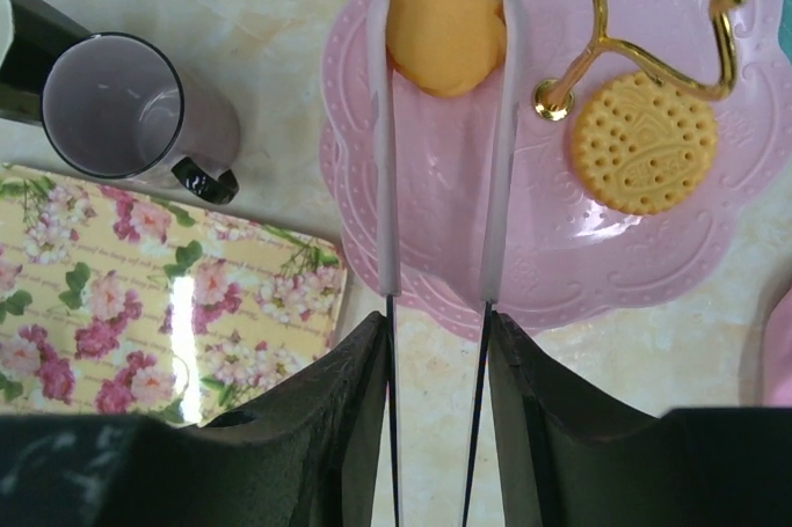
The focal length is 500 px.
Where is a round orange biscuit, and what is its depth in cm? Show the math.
Pixel: (644, 139)
Edges: (579, 116), (702, 177)
Size in pixels = sqrt((702 - 579)^2 + (177 - 116)^2) = 137 px
Physical size ≈ 4.6 cm
Distance = focal length * physical size / size in pixels = 500 * 4.6 / 137 = 16.8 cm
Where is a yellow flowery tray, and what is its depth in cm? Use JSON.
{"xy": [152, 306], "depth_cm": 38.2}
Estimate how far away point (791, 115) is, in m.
0.161
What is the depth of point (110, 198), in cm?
38.4
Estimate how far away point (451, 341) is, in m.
0.381
